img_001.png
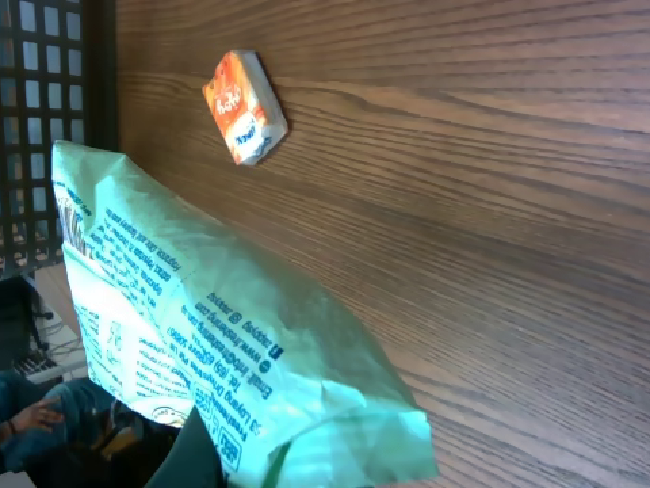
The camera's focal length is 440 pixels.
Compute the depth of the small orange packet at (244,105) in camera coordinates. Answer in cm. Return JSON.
{"result_cm": 32.5}
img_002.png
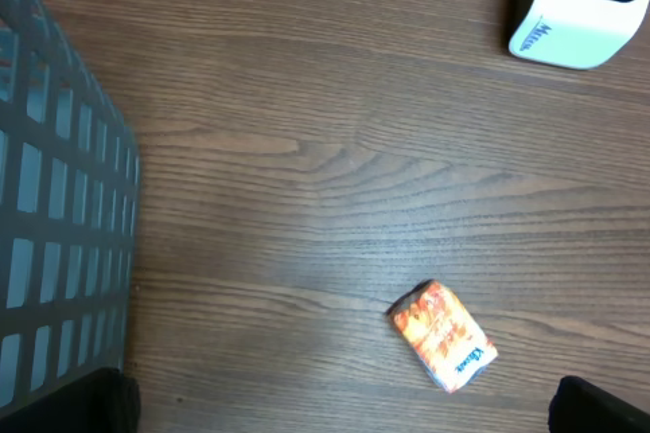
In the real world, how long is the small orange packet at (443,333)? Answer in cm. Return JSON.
{"result_cm": 8.2}
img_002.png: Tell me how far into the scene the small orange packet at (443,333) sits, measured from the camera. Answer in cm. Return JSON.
{"result_cm": 33.8}
